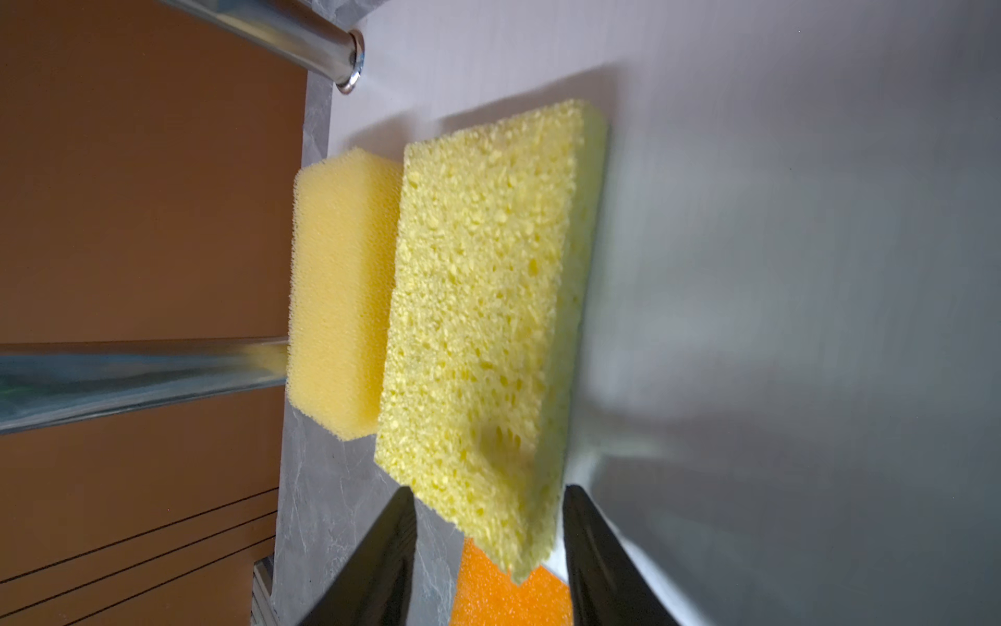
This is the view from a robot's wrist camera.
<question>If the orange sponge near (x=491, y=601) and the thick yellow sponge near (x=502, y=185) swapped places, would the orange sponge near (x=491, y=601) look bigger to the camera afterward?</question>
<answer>Yes.</answer>
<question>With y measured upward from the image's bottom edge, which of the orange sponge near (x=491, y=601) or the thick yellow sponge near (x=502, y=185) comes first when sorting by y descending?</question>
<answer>The thick yellow sponge.</answer>
